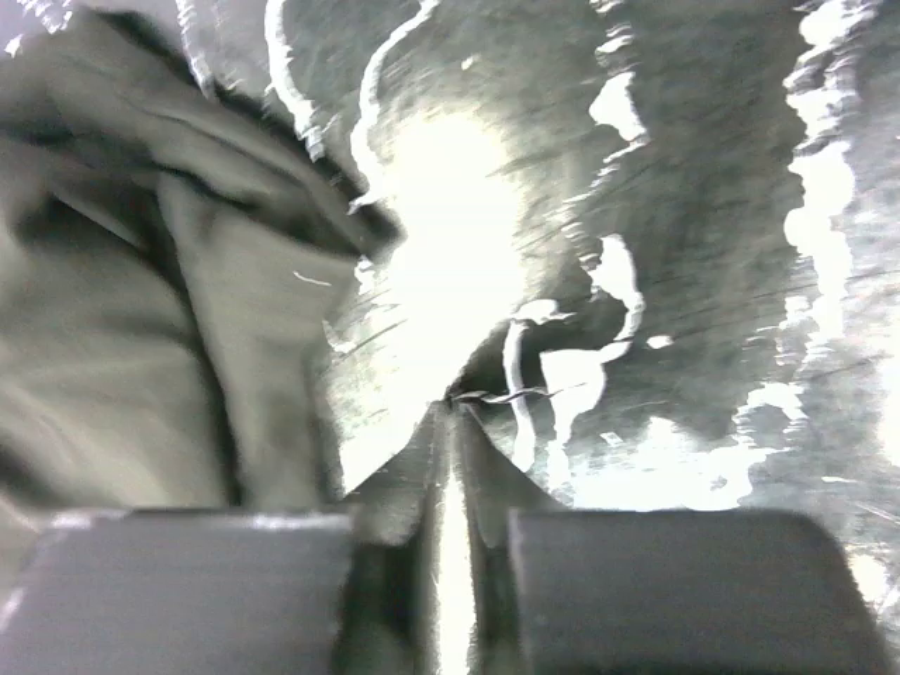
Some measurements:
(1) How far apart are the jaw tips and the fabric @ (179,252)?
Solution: Approx. 8.9 cm.
